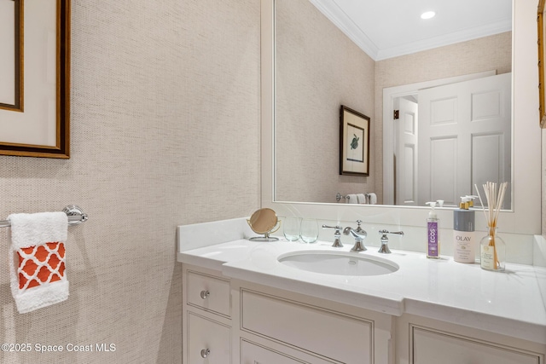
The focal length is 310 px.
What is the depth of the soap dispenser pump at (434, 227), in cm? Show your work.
Edge pixels: (433, 201), (433, 258)
Real size ~ 20.7 cm
Size in pixels = 258 - 201 = 57 px
Distance = focal length * real size / size in pixels = 310 * 20.7 / 57 = 112.6 cm
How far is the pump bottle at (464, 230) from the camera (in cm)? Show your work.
Edge pixels: (464, 196), (463, 263)
Real size ~ 22.9 cm
Size in pixels = sqrt((464 - 463)**2 + (263 - 196)**2) = 67 px
Distance = focal length * real size / size in pixels = 310 * 22.9 / 67 = 106.0 cm
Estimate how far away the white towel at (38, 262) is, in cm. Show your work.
Edge pixels: (37, 212), (39, 309)
Real size ~ 25.6 cm
Size in pixels = sqrt((39 - 37)**2 + (309 - 212)**2) = 97 px
Distance = focal length * real size / size in pixels = 310 * 25.6 / 97 = 81.8 cm
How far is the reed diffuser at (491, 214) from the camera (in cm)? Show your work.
Edge pixels: (490, 181), (487, 270)
Real size ~ 28.2 cm
Size in pixels = sqrt((490 - 487)**2 + (270 - 181)**2) = 89 px
Distance = focal length * real size / size in pixels = 310 * 28.2 / 89 = 98.2 cm
